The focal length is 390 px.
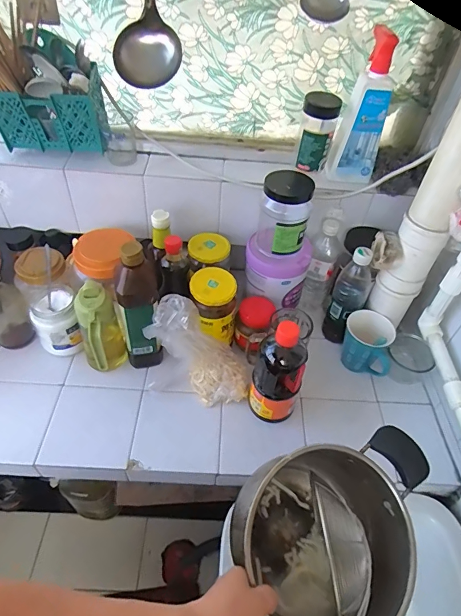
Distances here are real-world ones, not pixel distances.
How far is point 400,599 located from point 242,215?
64.8 cm

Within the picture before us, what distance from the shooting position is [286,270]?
0.755 m

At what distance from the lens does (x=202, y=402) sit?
735mm

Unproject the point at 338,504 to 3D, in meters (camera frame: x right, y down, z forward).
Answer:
(0.128, 0.232, 0.467)

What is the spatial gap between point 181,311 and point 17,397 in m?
0.376

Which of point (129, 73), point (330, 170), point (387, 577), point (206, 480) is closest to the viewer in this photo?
point (387, 577)

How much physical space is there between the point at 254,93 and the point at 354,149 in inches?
8.36

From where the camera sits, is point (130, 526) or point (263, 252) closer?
point (263, 252)

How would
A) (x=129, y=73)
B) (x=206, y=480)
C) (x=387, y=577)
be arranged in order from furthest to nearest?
(x=206, y=480)
(x=129, y=73)
(x=387, y=577)

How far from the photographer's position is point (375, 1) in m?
0.629

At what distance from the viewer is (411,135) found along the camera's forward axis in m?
0.788

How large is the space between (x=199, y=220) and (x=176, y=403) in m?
0.369

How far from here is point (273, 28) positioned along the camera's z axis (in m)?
0.658

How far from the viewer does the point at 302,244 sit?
2.383ft

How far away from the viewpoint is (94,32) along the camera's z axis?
0.664 m

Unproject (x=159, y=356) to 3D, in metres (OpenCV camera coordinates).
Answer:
(-0.141, 0.096, 0.785)

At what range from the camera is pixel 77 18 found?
2.131 feet

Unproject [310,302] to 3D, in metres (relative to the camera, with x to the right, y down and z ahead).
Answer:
(0.184, -0.013, 0.914)

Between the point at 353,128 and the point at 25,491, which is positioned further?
the point at 25,491

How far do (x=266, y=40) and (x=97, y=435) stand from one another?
0.736 metres

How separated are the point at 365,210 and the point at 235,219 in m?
0.260

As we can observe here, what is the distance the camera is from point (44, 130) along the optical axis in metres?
0.706
